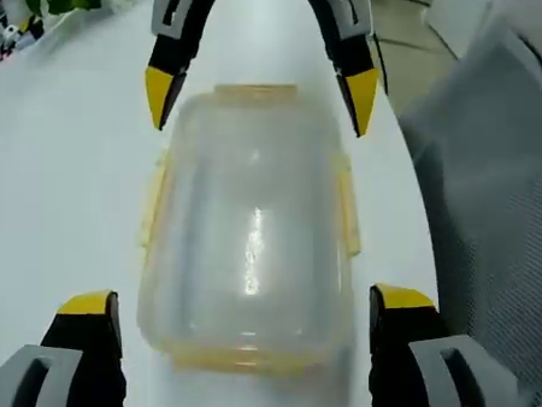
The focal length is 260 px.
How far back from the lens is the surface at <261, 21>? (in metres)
0.346 metres.
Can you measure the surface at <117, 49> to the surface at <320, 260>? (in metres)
0.442 metres.
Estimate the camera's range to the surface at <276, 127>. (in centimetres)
25.0 centimetres.
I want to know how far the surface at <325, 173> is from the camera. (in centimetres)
22.9 centimetres.
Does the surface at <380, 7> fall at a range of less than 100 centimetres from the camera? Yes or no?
No.
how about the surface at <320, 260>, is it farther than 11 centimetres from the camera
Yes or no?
Yes.
